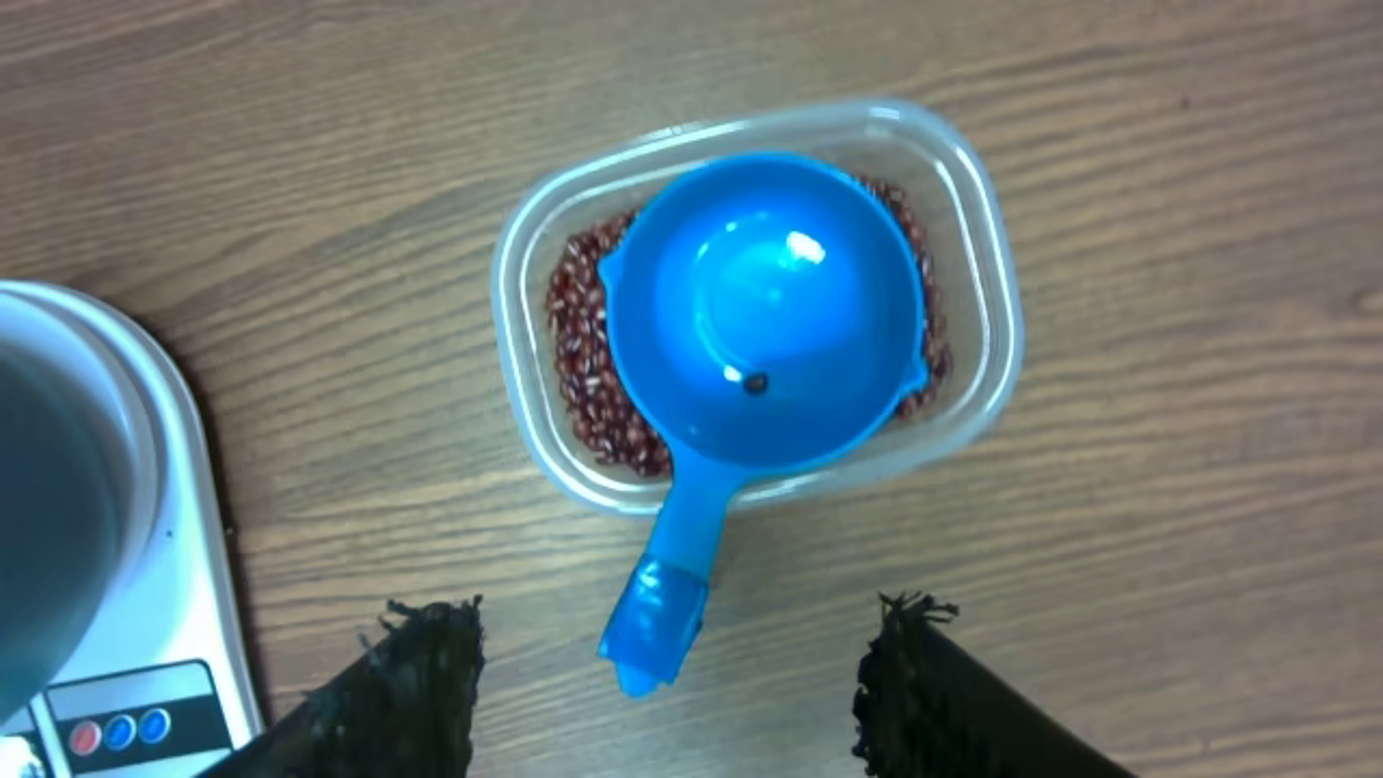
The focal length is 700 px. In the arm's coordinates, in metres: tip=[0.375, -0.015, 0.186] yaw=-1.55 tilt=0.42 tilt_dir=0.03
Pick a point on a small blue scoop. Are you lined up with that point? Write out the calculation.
Small blue scoop: pixel (766, 323)
Spot straight below the gripper: (689, 501)
Offset right in the picture: about 0.024 m
Offset up in the picture: about 0.055 m
Picture right, in the arm's axes = (cos(yaw), sin(yaw)) = (cos(-1.55), sin(-1.55)) = (0.021, -1.000)
Picture up, in the arm's axes = (-sin(yaw), cos(yaw)) = (1.000, 0.021)
Move = offset right * picture right + offset up * picture up = 0.024 * (0.021, -1.000) + 0.055 * (1.000, 0.021) = (0.056, -0.023) m
New position = tip + move = (0.375, -0.015) + (0.056, -0.023) = (0.431, -0.038) m
Length of the move = sqrt(0.056^2 + (-0.023)^2) = 0.061 m
Lined up (within 0.02 m)? 0.061 >= 0.02, so no
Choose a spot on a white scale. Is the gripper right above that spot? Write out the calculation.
White scale: pixel (141, 714)
Spot straight below the gripper: (689, 501)
Offset right in the picture: about -0.217 m
Offset up in the picture: about -0.100 m
Picture right, in the arm's axes = (cos(yaw), sin(yaw)) = (cos(-1.55), sin(-1.55)) = (0.021, -1.000)
Picture up, in the arm's axes = (-sin(yaw), cos(yaw)) = (1.000, 0.021)
Move = offset right * picture right + offset up * picture up = -0.217 * (0.021, -1.000) + (-0.100) * (1.000, 0.021) = (-0.105, 0.215) m
New position = tip + move = (0.375, -0.015) + (-0.105, 0.215) = (0.270, 0.200) m
Length of the move = sqrt((-0.105)^2 + 0.215^2) = 0.239 m
Lined up (within 0.02 m)? 0.239 >= 0.02, so no
